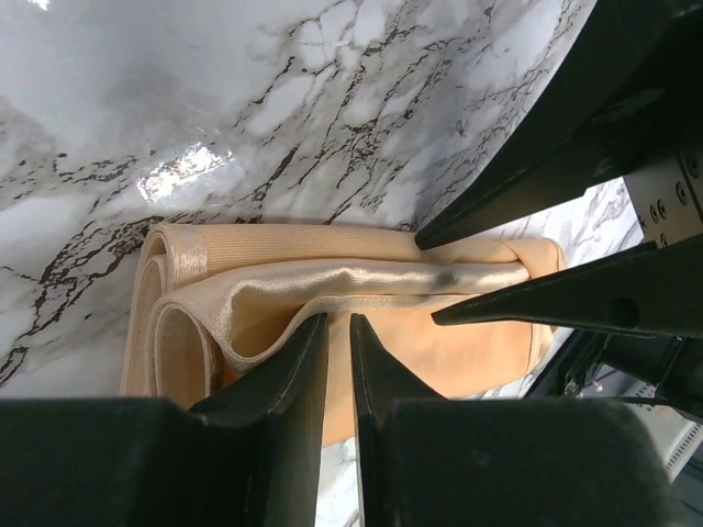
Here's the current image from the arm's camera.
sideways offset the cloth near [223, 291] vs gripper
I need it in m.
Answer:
left 0.026
